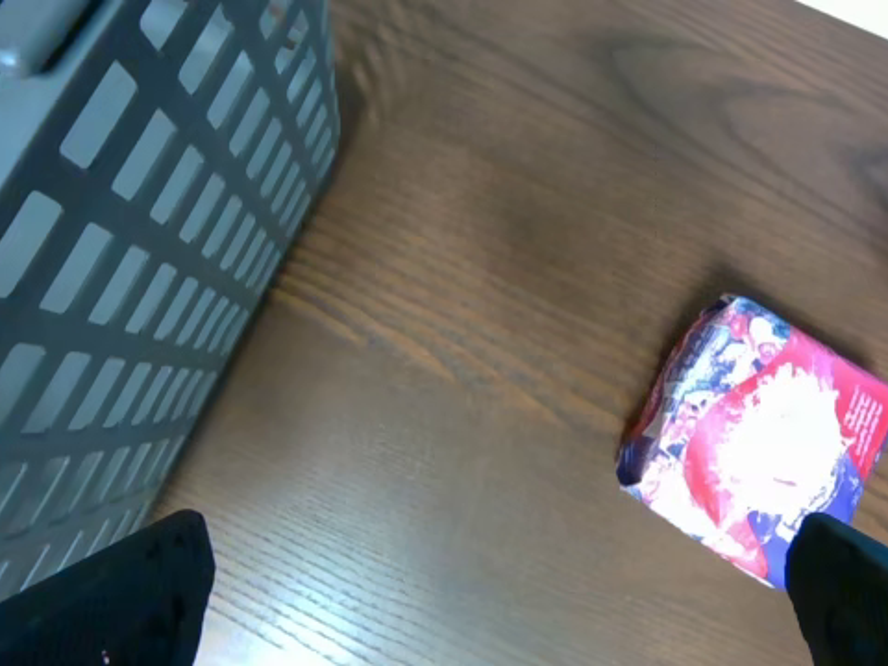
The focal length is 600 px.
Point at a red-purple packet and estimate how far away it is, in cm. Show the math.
Location: (759, 435)
Edges: (698, 539), (817, 343)
Size in the image = sqrt((817 - 698)^2 + (539 - 343)^2) = 229 px
True size ≈ 13.0 cm
Distance = focal length * true size / size in the image = 600 * 13.0 / 229 = 34.1 cm
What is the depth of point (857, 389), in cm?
33.7
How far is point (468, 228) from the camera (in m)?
0.396
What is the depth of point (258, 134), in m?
0.236
